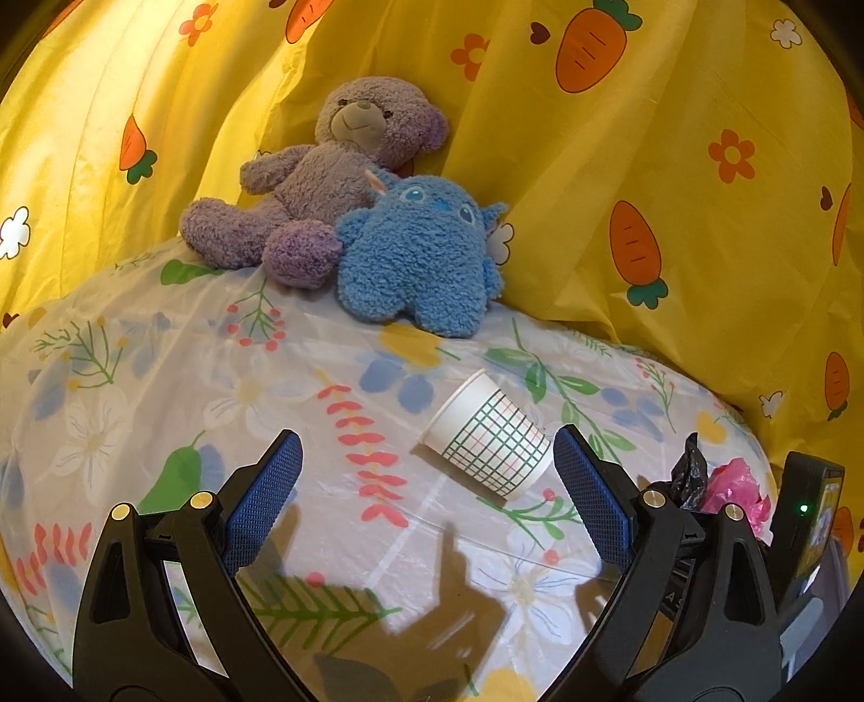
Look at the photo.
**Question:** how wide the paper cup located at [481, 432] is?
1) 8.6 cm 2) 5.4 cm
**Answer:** 2) 5.4 cm

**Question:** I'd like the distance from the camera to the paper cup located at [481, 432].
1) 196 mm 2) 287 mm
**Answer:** 1) 196 mm

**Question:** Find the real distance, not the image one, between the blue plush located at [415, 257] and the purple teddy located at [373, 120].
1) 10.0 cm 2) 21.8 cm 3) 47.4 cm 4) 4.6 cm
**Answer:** 2) 21.8 cm

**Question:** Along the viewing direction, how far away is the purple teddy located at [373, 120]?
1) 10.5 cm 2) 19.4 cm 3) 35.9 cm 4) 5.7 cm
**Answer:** 3) 35.9 cm

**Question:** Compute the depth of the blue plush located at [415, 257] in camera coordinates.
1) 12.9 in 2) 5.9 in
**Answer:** 1) 12.9 in

